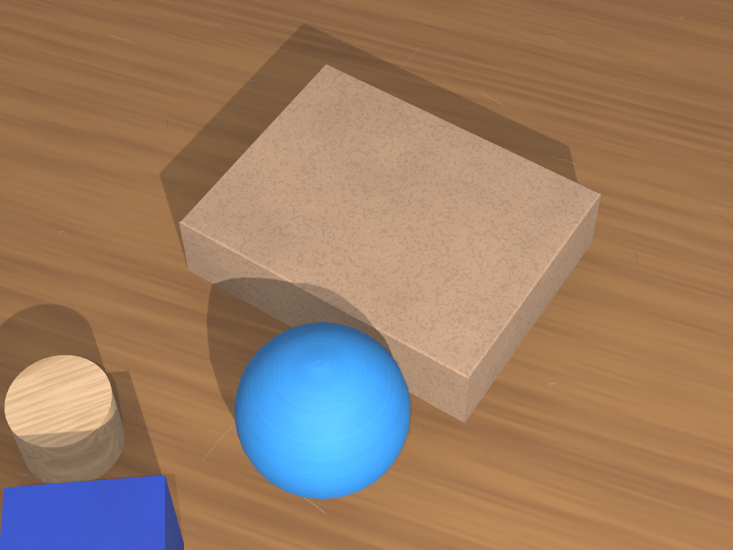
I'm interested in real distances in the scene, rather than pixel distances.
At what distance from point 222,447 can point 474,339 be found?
0.360ft

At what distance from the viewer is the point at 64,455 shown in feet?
1.758

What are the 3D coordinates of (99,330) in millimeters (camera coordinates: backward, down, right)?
(-599, 24, -113)

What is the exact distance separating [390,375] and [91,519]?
4.67 inches

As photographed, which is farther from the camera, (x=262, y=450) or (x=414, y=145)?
(x=414, y=145)

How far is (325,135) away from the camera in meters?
0.614

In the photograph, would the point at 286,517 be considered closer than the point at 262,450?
No

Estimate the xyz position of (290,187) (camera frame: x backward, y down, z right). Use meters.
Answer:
(-0.597, -0.037, -0.032)

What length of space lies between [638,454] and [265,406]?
6.10 inches

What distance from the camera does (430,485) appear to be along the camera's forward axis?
0.554 meters

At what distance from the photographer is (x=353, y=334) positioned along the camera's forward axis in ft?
1.723

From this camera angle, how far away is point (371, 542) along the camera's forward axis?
21.26 inches

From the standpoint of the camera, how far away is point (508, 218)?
586mm

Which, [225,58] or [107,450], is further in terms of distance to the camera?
[225,58]

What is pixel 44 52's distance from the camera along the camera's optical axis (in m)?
0.695

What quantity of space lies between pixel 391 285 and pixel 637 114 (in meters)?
0.173

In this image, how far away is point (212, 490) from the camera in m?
0.554
